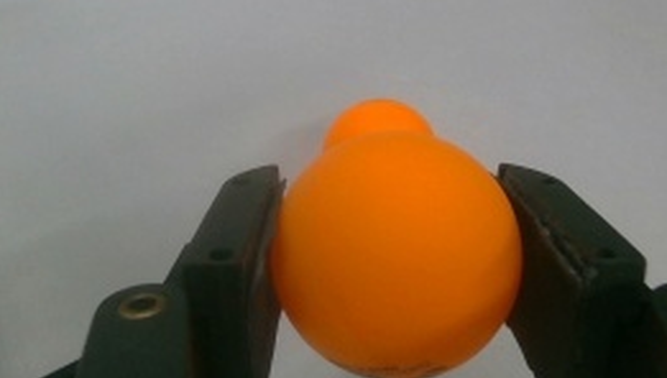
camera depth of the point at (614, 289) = 66 mm
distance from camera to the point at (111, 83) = 214 mm
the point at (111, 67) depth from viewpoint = 218 mm
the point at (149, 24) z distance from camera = 236 mm
